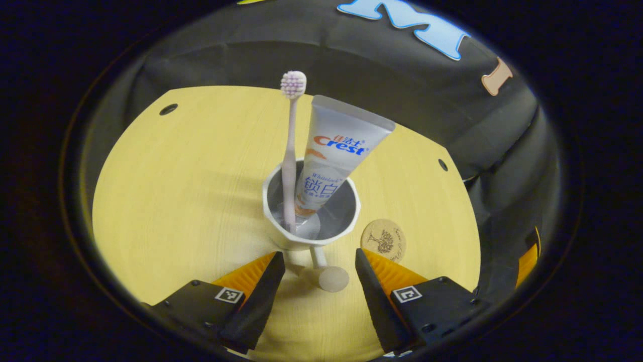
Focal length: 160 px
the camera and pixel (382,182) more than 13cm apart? yes
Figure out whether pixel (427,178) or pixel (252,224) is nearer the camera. pixel (252,224)
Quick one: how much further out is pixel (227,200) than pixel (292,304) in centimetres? ~4.6cm
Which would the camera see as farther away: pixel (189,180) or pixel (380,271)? pixel (189,180)
